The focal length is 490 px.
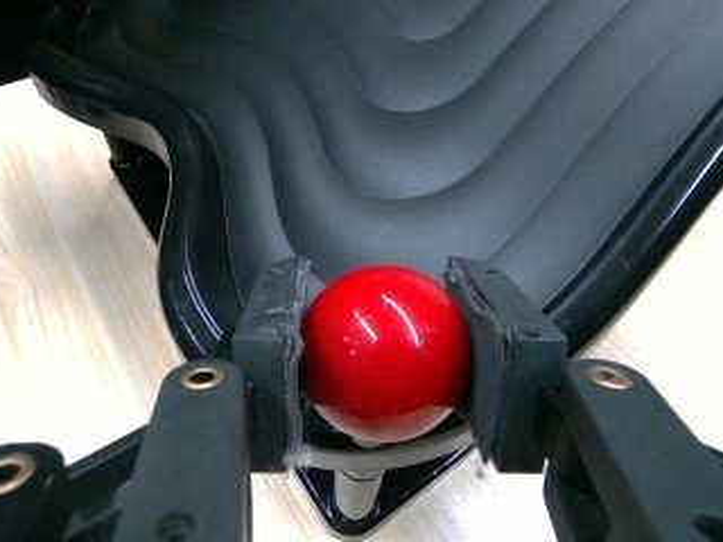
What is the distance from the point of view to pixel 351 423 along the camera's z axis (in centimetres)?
8.6

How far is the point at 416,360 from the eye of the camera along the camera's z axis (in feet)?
0.275

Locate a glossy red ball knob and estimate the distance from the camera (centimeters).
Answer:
(387, 348), 8.3 centimeters

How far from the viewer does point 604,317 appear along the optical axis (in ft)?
0.373

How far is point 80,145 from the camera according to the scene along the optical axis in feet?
1.071

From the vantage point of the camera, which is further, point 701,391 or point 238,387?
point 701,391

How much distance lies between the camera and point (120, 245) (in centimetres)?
27.6

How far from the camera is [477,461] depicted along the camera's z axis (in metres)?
0.215

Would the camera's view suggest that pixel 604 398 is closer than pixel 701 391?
Yes

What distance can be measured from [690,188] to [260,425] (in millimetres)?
119

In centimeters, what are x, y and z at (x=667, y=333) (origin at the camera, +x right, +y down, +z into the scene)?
(15.7, 3.2, 26.1)

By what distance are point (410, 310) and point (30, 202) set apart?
0.302 meters

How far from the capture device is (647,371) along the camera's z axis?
0.805 feet

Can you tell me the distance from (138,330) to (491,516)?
0.184 meters

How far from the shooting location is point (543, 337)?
73 mm

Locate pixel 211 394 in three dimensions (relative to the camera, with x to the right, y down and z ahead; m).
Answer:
(-0.020, 0.016, 0.064)

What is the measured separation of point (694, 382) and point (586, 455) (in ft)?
0.745

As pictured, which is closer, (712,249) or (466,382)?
(466,382)
